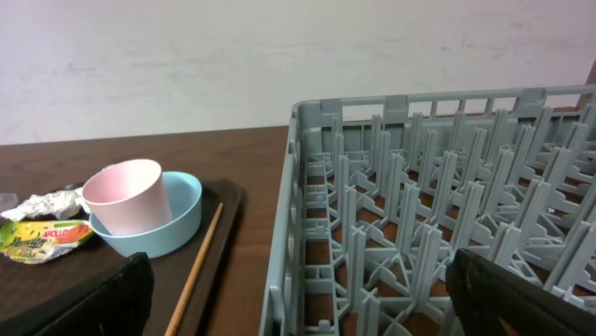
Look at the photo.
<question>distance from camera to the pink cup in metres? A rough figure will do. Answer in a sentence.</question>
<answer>The depth of the pink cup is 0.28 m.</answer>
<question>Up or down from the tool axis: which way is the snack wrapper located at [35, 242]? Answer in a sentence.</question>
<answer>To aim directly at the snack wrapper located at [35, 242], the end effector must shift, in its own frame, down.</answer>
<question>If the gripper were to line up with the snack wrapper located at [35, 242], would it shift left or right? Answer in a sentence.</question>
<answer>To center on the snack wrapper located at [35, 242], the arm must translate left.</answer>
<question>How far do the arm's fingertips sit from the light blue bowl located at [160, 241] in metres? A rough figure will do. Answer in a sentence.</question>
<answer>From the end effector fingertips to the light blue bowl it is 0.26 m.</answer>
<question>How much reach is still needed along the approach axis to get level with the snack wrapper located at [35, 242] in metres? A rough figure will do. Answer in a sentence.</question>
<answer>Projected onto the approach axis, the distance from the fingertips to the snack wrapper located at [35, 242] comes to 0.20 m.</answer>
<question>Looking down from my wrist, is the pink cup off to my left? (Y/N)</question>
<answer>Y.</answer>
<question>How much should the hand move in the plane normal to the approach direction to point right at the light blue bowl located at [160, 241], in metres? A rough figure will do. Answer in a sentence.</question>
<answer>To center the light blue bowl located at [160, 241] on the tool axis, the gripper moves 0.14 m to the left and 0.13 m down.</answer>
